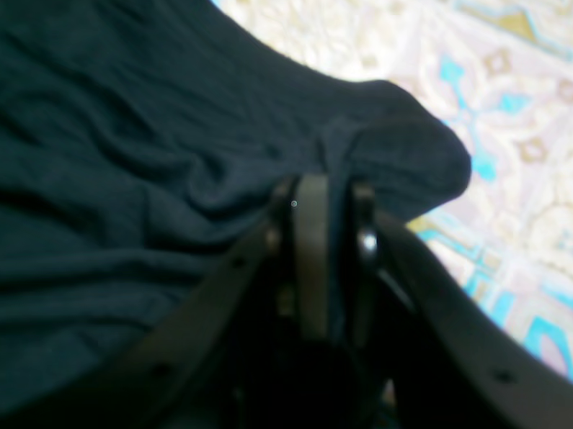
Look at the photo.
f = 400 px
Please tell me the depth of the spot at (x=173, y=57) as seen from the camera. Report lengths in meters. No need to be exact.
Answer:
Somewhere near 0.17 meters.
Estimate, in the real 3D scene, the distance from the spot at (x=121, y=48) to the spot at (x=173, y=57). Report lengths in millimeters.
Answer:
My estimate is 22 millimeters.
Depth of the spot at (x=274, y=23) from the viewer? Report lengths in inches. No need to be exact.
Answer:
About 8 inches from the camera.
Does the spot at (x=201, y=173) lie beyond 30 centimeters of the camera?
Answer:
nope
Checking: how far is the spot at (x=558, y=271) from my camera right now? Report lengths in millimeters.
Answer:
144 millimeters.
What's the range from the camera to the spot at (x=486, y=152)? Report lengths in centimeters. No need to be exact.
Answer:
Estimated at 16 centimeters.
